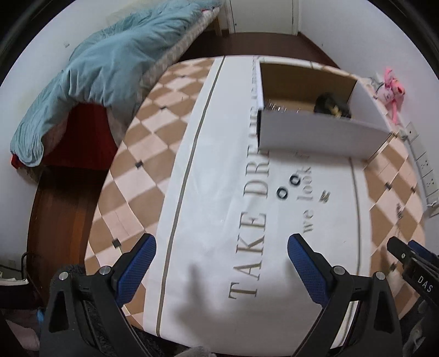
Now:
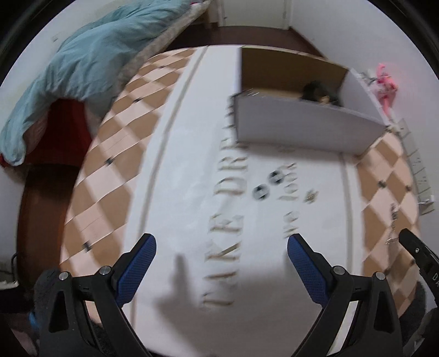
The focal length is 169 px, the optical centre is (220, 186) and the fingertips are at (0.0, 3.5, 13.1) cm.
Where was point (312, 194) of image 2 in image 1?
[325, 195]
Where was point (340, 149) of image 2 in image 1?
[350, 154]
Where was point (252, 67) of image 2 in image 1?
[270, 81]
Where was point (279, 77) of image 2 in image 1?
[294, 89]
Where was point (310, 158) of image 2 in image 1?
[323, 163]
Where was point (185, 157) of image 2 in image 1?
[213, 162]
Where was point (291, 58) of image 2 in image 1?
[305, 72]
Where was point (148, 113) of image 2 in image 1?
[174, 121]
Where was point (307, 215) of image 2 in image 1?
[321, 213]
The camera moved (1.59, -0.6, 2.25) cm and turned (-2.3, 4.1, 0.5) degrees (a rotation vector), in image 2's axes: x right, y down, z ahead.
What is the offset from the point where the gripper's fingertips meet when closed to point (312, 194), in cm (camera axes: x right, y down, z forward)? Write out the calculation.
Match in image 1: (325, 195)
Lens distortion: too large to triangulate
Depth by eye: about 15.9 cm
Right of the camera: about 9.6 cm
Down from the camera: about 0.8 cm
Offset = (right, down, depth) - fingertips = (9.6, 0.8, 15.9) - (0.0, 3.5, 13.1) = (9.6, -2.7, 2.8) cm
If I closed now, would that point be between the fingertips? no
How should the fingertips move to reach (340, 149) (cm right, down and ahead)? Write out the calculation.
Match in image 1: (350, 154)
Lens distortion: too large to triangulate
Depth by eye: about 16.9 cm
Right of the camera: about 15.1 cm
Down from the camera: about -4.7 cm
Offset = (right, down, depth) - fingertips = (15.1, -4.7, 16.9) - (0.0, 3.5, 13.1) = (15.1, -8.2, 3.8) cm
If I closed now, would that point be between the fingertips? no
